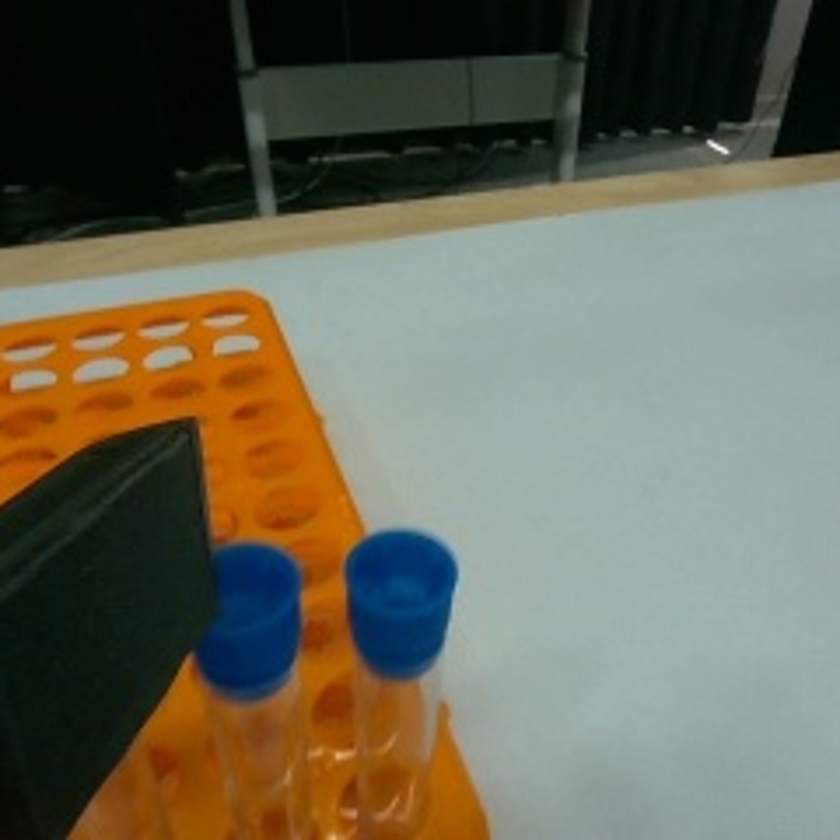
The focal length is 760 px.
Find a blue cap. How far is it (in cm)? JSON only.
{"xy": [400, 561], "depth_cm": 11.1}
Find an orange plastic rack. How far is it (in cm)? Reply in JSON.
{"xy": [12, 393], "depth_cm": 25.2}
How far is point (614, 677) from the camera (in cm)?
23.1
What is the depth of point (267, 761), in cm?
11.8
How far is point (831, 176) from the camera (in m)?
0.648
